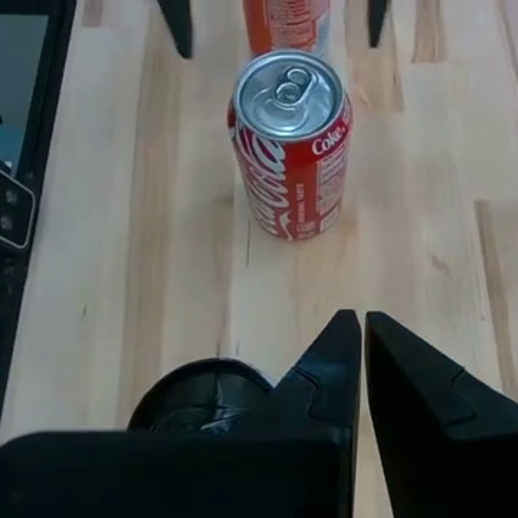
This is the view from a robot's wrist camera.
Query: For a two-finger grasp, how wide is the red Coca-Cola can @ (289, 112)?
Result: Something like 5.8 centimetres.
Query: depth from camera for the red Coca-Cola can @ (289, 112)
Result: 22.5 centimetres or so.
